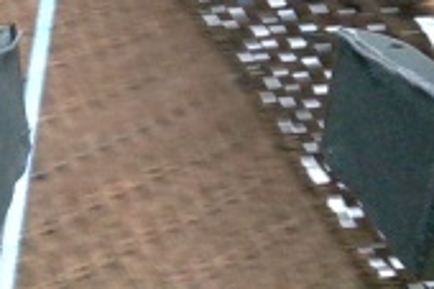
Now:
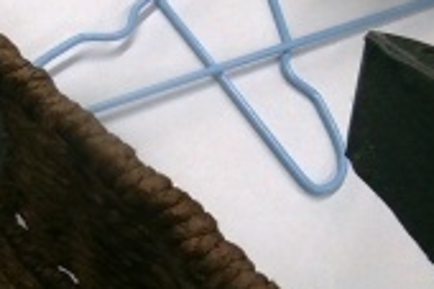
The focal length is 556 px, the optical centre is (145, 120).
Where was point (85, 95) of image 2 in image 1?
hidden
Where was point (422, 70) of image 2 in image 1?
on the gripper
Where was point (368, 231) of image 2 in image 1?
out of view
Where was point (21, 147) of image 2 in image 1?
out of view
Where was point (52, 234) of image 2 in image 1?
hidden
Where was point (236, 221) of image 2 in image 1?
out of view
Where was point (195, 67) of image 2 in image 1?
out of view
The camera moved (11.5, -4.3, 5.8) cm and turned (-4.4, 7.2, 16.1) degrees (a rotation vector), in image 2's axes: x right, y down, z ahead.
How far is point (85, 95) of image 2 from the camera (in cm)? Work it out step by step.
Same point in image 1: hidden, so can't triangulate
Depth by eye ~ 26.8 cm
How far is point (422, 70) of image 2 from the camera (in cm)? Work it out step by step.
Same point in image 1: it moves with the camera, so can't triangulate
Depth by eye ~ 9.2 cm
